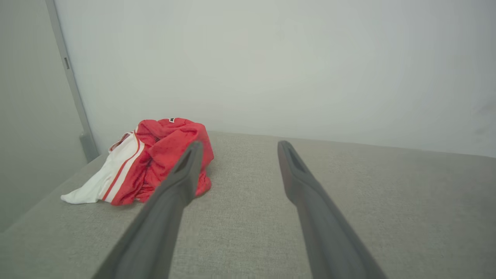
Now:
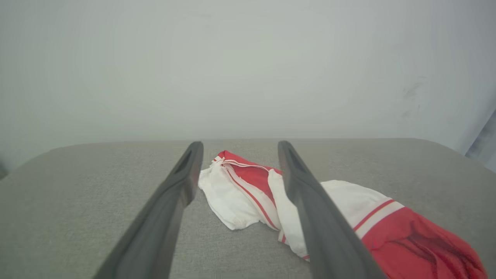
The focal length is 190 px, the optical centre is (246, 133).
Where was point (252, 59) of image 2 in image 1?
[316, 65]
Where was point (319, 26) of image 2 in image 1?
[388, 35]
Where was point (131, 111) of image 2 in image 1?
[203, 105]
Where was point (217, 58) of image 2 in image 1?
[284, 63]
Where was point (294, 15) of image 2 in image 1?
[363, 24]
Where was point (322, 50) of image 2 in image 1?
[388, 58]
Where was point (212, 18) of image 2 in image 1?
[284, 26]
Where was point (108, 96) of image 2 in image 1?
[187, 91]
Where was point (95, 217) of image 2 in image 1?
hidden
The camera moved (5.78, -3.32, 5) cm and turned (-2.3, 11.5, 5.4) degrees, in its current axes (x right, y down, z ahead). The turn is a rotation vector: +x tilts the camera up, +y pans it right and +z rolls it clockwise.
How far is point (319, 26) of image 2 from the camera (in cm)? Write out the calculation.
Match in image 1: (388, 35)
Lens distortion: too large to triangulate
Depth by eye ≈ 52.9 cm
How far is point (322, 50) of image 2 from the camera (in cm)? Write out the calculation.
Match in image 1: (388, 58)
Lens distortion: too large to triangulate
Depth by eye ≈ 55.9 cm
